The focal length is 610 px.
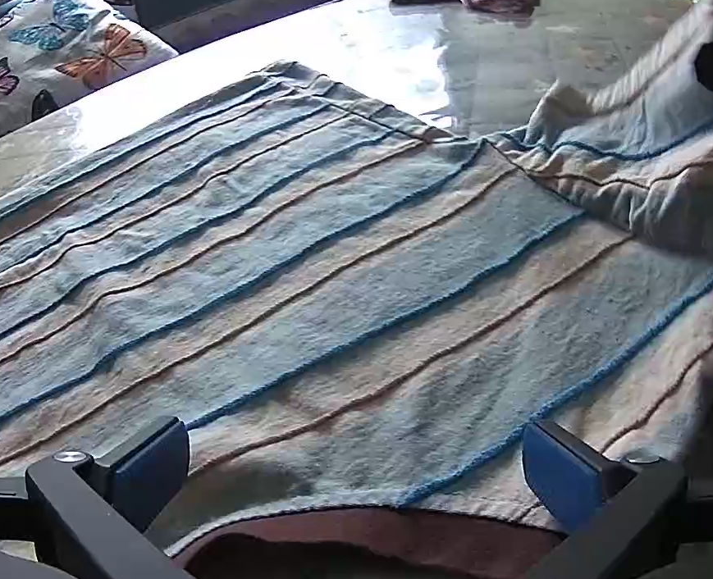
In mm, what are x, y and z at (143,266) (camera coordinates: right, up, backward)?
(-107, 12, -297)

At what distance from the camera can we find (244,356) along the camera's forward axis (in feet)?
0.76

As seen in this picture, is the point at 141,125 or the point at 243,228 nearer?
the point at 243,228

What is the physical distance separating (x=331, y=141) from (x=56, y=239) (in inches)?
6.94

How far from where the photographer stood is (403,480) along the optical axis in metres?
0.17

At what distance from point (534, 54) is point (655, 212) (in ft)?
0.83

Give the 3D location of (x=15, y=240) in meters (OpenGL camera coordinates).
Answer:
(-0.220, 0.031, -0.350)

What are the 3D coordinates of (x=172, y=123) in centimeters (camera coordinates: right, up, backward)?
(-13.7, 12.3, -42.9)

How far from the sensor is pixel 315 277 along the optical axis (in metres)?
0.26

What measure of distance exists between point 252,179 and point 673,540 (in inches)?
11.69

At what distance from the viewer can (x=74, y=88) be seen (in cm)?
133.1

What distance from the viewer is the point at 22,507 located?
8.7cm

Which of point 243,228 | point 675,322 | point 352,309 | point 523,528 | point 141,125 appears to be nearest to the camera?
point 523,528

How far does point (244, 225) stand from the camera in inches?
12.04

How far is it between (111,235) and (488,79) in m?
0.27

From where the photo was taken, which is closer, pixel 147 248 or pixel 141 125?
pixel 147 248

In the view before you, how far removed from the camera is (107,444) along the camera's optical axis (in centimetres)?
21.0

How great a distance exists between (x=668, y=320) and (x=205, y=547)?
0.546 feet

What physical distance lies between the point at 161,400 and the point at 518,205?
17.1cm

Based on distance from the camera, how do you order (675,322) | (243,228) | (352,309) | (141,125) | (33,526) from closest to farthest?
(33,526)
(675,322)
(352,309)
(243,228)
(141,125)

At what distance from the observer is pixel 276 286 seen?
0.26 m

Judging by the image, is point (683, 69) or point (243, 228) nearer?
point (683, 69)

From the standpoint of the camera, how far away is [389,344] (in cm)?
22.0
